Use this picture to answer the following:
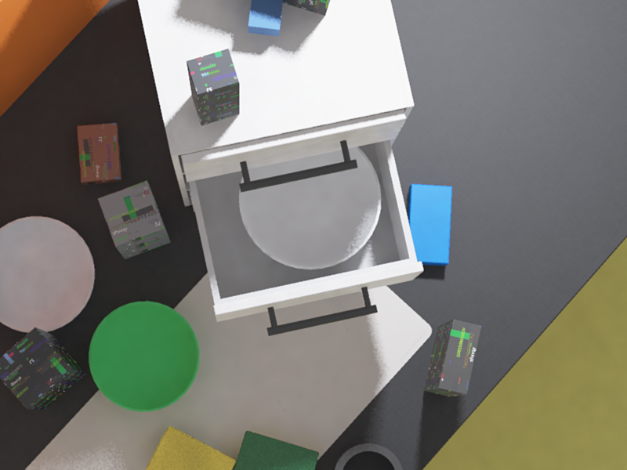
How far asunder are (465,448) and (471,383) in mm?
818

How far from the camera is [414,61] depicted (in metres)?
2.514

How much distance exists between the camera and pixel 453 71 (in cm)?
251.5

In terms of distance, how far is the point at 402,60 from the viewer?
2.025m

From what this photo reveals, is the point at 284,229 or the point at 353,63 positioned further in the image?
the point at 284,229

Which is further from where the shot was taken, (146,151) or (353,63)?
(146,151)

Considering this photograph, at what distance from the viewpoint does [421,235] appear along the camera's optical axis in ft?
8.046

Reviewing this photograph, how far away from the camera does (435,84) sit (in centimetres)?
251.2

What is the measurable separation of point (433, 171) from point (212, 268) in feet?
1.474

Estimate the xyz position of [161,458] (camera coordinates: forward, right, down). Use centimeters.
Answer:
(240.2, -20.7, 30.5)

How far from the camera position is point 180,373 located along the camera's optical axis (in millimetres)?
2442

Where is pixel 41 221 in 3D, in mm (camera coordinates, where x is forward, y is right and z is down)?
(2443, -378, -19)

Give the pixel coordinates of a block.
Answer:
(430, 222)

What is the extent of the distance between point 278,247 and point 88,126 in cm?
36.2

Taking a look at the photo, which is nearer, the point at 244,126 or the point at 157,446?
the point at 244,126

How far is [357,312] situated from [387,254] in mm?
121

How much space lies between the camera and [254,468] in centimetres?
241.5

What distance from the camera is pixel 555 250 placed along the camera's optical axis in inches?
98.20
